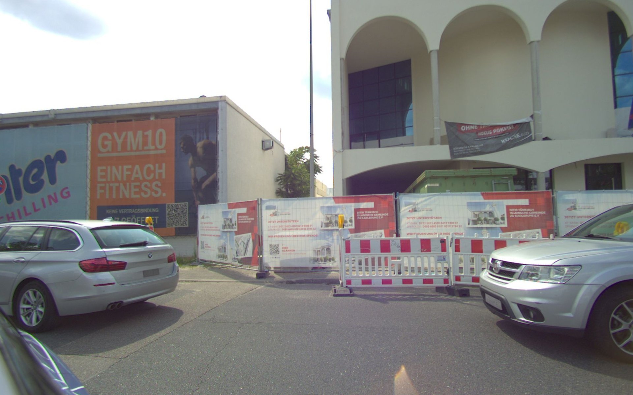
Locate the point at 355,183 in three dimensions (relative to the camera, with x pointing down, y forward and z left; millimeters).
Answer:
(-1002, 26506, -3558)

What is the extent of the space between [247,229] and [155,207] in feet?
33.5

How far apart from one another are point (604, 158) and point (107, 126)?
2465cm

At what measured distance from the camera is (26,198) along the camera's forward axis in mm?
18160

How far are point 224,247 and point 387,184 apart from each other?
20384 mm

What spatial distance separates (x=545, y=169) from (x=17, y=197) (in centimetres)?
2673

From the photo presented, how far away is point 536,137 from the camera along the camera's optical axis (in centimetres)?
1423

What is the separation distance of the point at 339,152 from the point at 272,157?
989 cm

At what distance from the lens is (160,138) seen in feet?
56.2

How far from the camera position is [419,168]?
61.6 ft

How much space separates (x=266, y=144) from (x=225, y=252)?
13.0 meters

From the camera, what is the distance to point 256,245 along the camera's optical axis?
336 inches

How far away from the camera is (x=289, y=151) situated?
27533mm

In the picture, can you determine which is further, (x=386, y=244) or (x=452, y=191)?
(x=452, y=191)

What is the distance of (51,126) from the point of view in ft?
61.3

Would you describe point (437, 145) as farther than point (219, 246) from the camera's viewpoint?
Yes

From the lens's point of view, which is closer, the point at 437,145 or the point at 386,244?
the point at 386,244

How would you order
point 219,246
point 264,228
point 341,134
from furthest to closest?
point 341,134 > point 219,246 > point 264,228

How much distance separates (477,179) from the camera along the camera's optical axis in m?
9.48

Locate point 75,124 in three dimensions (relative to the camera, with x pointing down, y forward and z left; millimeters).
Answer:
(-3899, 18393, 13203)

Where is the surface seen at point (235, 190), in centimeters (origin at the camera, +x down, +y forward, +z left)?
(-32, 1713, 395)

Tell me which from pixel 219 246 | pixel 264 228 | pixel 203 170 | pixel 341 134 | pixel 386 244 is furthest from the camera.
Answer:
pixel 203 170

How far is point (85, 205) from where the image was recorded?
17.7 metres
